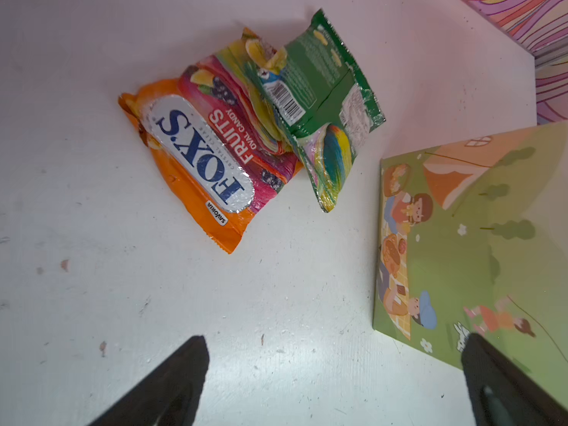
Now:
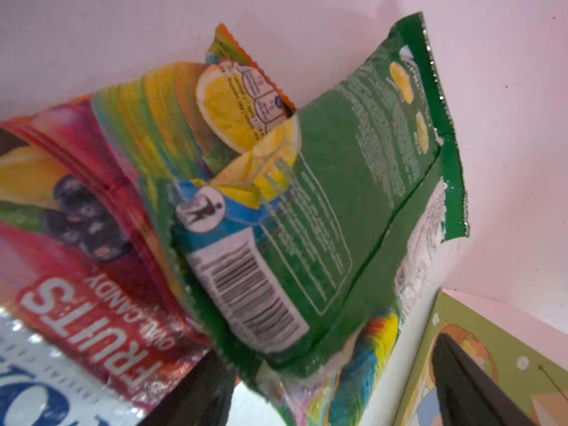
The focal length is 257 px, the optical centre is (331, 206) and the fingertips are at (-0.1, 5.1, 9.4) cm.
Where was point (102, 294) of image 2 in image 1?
[231, 117]
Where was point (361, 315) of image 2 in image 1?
[326, 119]
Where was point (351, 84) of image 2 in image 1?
[299, 37]
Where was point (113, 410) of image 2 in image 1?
[239, 173]
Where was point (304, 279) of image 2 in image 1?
[299, 96]
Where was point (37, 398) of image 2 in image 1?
[214, 163]
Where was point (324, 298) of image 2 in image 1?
[308, 103]
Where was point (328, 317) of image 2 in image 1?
[312, 111]
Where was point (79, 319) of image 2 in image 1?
[225, 127]
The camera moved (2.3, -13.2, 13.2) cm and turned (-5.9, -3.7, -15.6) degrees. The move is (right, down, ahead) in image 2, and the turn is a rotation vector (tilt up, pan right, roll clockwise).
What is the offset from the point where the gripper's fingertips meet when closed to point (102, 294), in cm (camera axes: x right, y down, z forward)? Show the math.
Match in image 1: (231, 117)
Lens distortion: small, but non-square pixels can throw off triangulation
Depth by eye ≈ 7.6 cm
Right of the camera ≈ -6.8 cm
Down from the camera ≈ 2.4 cm
Offset = (right, down, depth) − fingertips = (-6.8, 2.4, 7.6) − (-0.1, 5.1, 9.4) = (-6.7, -2.7, -1.8) cm
Between the fingers? no
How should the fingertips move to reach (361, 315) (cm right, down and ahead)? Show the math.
Match in image 1: (326, 119)
Lens distortion: small, but non-square pixels can throw off triangulation
Depth by eye ≈ 9.4 cm
Right of the camera ≈ 1.1 cm
Down from the camera ≈ 3.7 cm
Offset = (right, down, depth) − fingertips = (1.1, 3.7, 9.4) − (-0.1, 5.1, 9.4) = (1.2, -1.4, 0.0) cm
Between the fingers? maybe
